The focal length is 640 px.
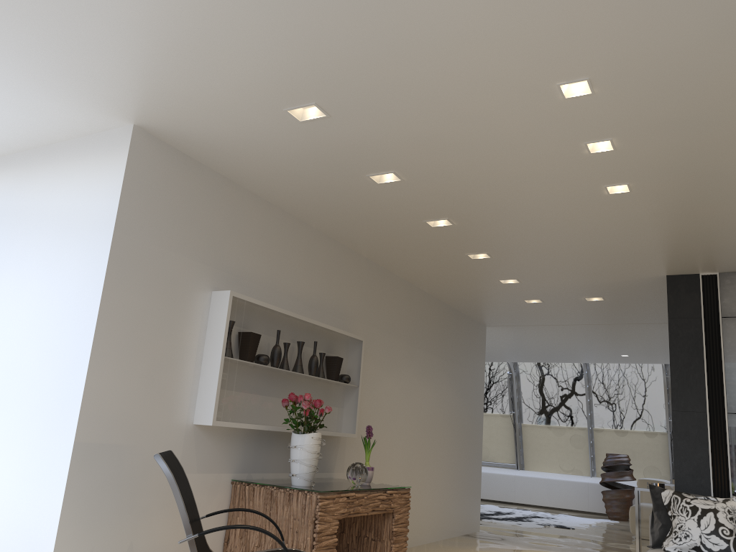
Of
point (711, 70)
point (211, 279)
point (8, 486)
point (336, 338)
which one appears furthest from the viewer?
point (336, 338)

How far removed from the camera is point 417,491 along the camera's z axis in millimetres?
7252

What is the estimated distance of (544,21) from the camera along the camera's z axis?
108 inches

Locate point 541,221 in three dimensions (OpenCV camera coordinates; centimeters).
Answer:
(139, -43, 510)

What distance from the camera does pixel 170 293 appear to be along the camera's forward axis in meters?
4.19

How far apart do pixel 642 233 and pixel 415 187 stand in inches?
78.1

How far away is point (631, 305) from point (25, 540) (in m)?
6.56

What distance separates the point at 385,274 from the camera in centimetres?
685

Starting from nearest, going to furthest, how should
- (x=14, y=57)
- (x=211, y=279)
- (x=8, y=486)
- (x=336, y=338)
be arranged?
(x=14, y=57), (x=8, y=486), (x=211, y=279), (x=336, y=338)

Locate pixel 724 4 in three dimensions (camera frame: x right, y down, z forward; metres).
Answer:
(1.43, -1.09, 2.56)

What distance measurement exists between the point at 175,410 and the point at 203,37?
2361mm

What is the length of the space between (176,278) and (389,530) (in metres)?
2.62

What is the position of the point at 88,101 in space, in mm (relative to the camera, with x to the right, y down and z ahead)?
(-1647, -1028, 3758)

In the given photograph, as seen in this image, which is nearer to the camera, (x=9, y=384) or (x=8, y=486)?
(x=8, y=486)

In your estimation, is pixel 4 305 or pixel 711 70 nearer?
pixel 711 70

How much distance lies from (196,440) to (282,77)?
2473mm

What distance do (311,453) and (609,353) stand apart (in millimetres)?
8162

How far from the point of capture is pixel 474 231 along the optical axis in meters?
5.47

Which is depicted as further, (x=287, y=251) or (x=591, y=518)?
(x=591, y=518)

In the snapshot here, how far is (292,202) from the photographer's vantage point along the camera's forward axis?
5121mm

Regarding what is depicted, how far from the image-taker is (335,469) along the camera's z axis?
5.79m

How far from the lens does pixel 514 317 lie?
880cm

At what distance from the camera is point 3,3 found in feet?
9.58
